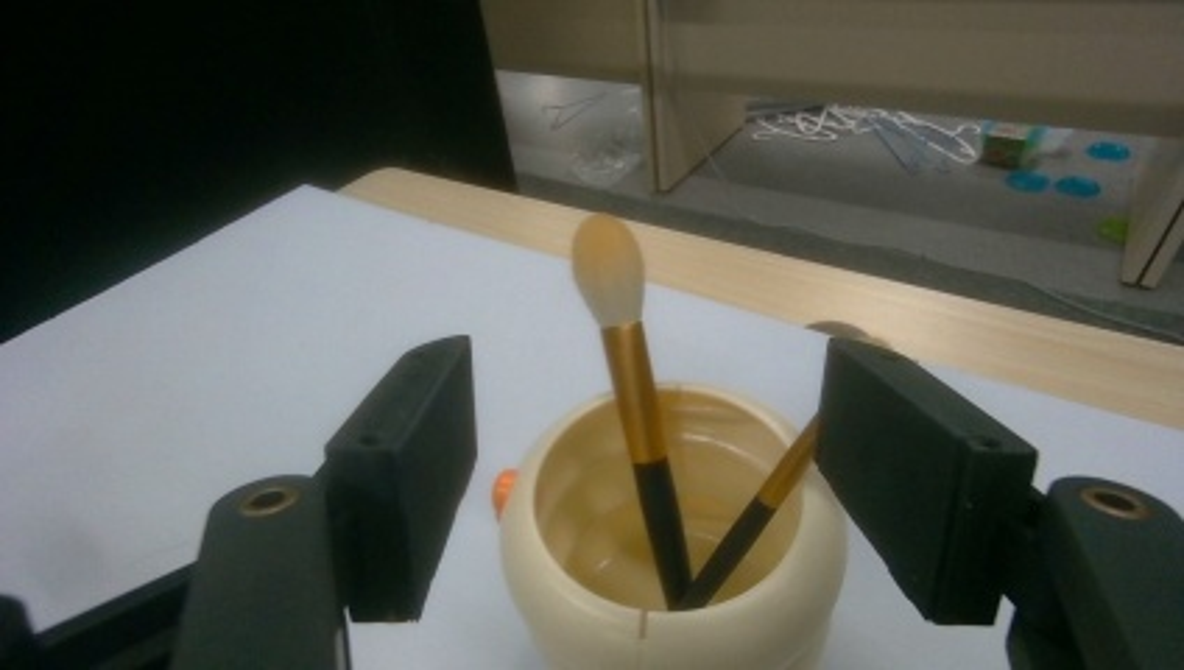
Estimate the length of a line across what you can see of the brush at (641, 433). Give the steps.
Physical size ~ 12.7 cm
Endpoints: (598, 217), (675, 600)
Size in the image = sqrt((675 - 598)**2 + (600 - 217)**2) = 391 px
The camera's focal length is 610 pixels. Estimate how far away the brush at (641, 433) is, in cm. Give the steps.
Depth = focal length * physical size / size in the image = 610 * 12.7 / 391 = 19.8 cm
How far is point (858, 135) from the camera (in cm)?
201.6
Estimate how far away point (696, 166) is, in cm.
192.2
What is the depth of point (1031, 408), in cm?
30.7
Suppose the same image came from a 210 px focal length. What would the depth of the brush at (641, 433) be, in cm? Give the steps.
Depth = focal length * physical size / size in the image = 210 * 12.7 / 391 = 6.8 cm
